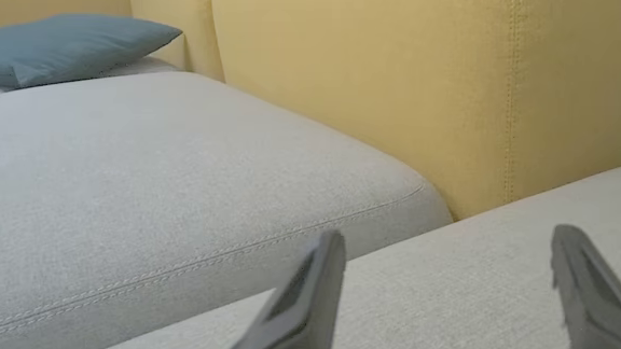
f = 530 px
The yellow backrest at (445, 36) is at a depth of 61.4 centimetres.
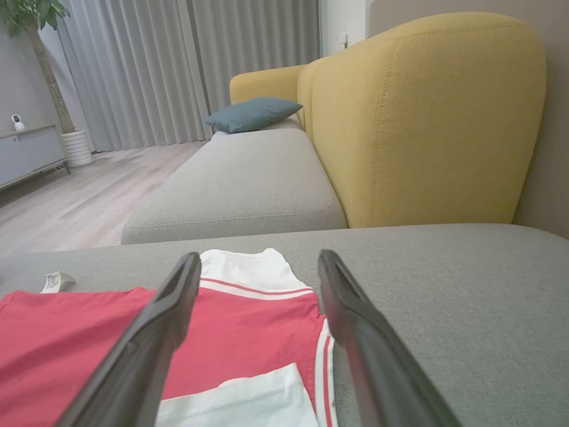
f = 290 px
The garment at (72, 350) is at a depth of 26.7 centimetres.
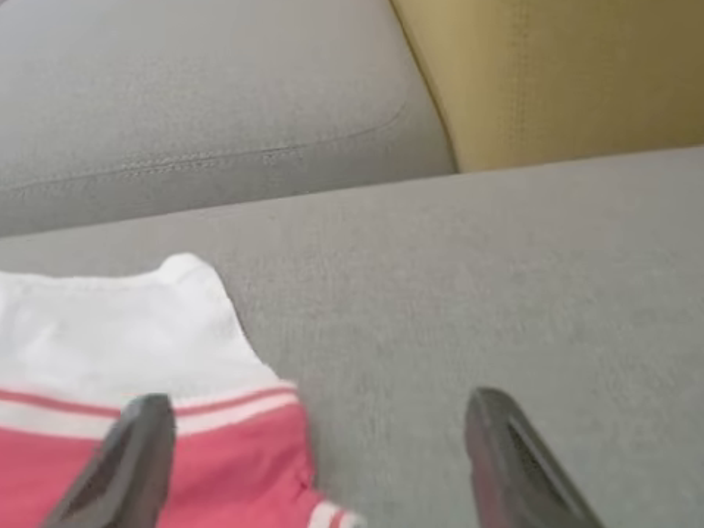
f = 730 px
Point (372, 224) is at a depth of 34.8 centimetres.
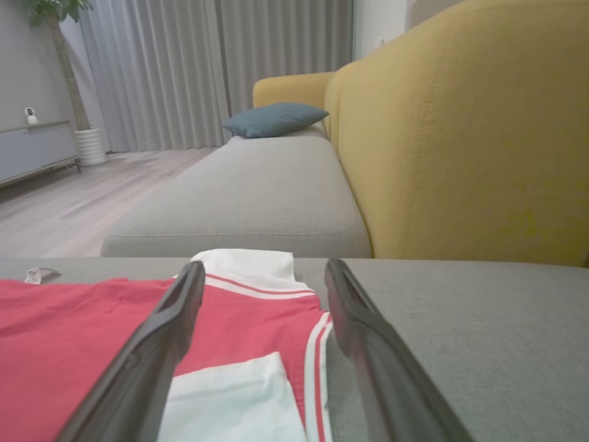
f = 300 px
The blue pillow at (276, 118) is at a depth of 164.7 centimetres.
